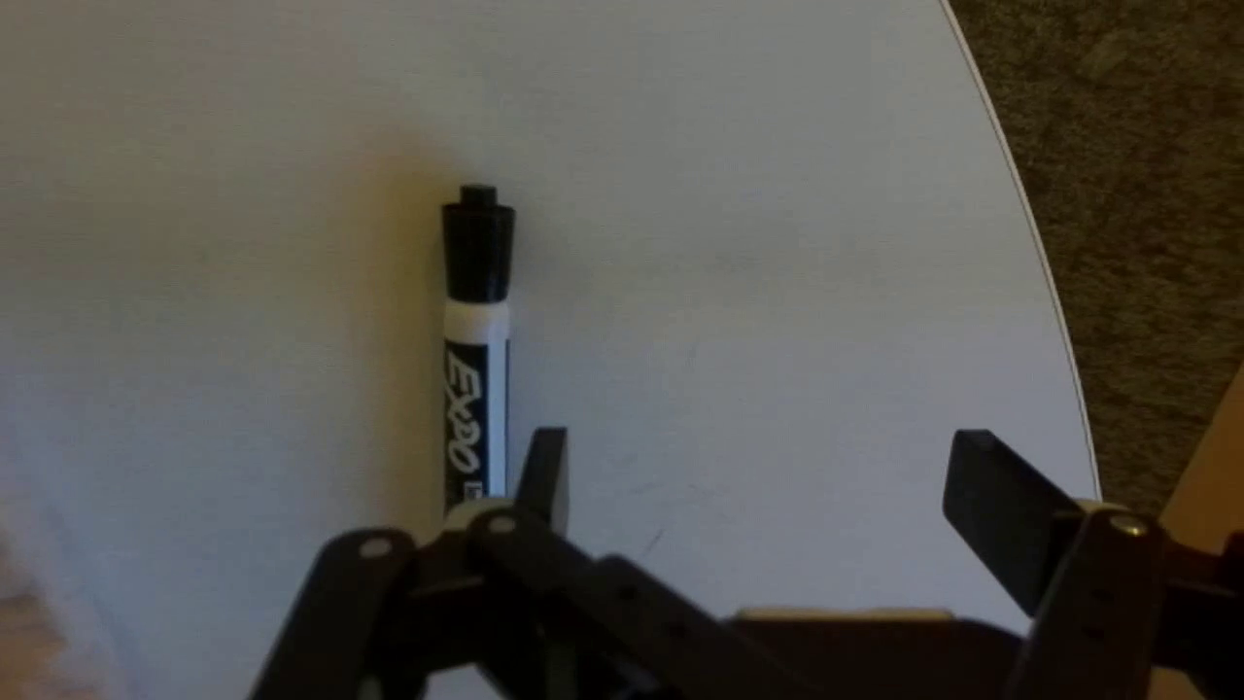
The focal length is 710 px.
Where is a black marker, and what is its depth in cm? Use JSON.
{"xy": [477, 222], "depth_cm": 17.4}
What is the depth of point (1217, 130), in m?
1.07
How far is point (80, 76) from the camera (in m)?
0.16
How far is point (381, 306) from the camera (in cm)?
19.2
